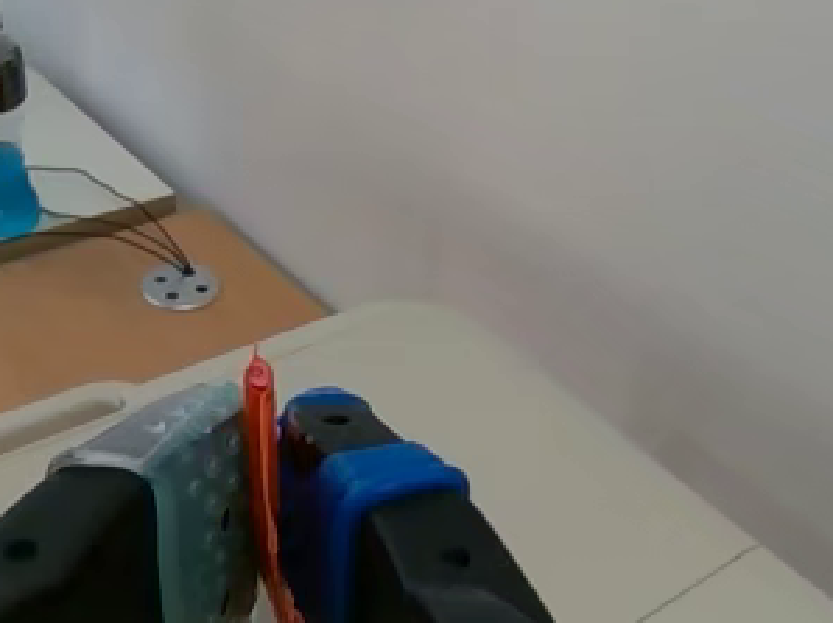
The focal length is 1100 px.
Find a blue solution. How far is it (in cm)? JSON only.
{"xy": [4, 202], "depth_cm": 108.4}
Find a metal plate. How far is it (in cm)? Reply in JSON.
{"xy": [177, 291], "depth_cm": 106.2}
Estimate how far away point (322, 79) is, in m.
0.940
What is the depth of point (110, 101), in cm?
127.9
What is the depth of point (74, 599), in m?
0.088
